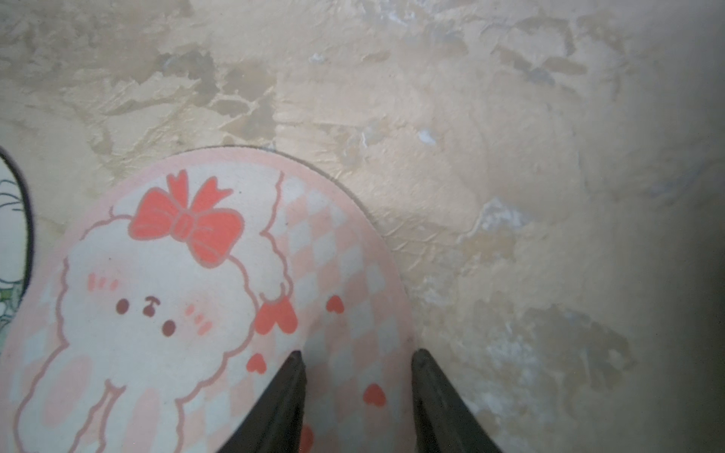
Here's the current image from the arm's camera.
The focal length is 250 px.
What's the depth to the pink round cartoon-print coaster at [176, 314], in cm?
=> About 9.7 cm.
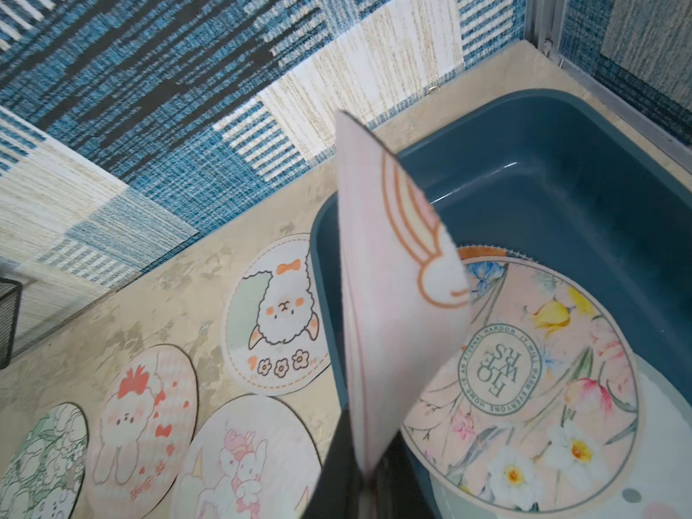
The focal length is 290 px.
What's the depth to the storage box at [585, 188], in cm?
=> About 23.9 cm.
